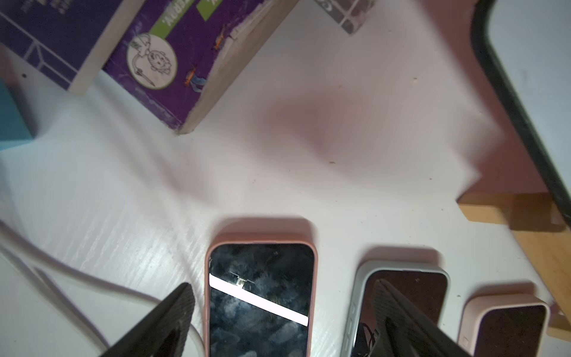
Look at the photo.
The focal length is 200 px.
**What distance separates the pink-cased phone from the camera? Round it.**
I'd say 0.13 m.

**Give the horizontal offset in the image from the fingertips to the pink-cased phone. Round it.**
About 0.03 m left, I think.

